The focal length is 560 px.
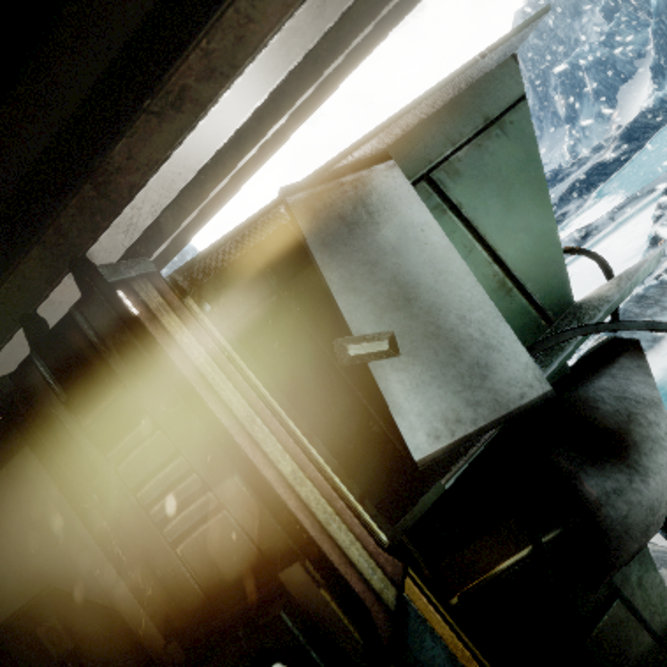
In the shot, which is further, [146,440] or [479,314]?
[479,314]

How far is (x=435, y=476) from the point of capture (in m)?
1.19

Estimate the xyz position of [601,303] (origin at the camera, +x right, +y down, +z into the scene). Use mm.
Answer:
(601, -77, 1407)

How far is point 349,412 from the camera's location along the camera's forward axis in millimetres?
1312

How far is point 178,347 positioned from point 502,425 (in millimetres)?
714

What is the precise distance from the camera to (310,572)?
2.50 feet

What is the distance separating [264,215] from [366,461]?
0.58 metres

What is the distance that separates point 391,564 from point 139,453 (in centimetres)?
41

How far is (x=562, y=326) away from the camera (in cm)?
146

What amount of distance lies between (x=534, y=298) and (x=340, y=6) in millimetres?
997

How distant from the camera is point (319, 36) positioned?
743 mm

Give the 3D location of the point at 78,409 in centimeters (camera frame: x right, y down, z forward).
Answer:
(-40, 12, 85)

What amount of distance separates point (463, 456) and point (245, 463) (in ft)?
1.83

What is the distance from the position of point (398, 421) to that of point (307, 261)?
447mm

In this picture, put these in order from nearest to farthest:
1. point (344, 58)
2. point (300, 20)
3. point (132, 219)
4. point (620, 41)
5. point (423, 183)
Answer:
point (300, 20), point (344, 58), point (132, 219), point (423, 183), point (620, 41)

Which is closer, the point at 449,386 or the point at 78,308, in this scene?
the point at 78,308

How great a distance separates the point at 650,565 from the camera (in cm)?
148

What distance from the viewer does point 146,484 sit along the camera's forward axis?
0.85 meters

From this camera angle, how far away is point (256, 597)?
79cm

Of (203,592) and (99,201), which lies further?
(203,592)

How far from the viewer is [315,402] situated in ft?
4.25

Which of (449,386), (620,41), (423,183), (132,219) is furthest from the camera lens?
(620,41)

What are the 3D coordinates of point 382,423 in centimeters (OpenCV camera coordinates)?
(10, 20, 133)
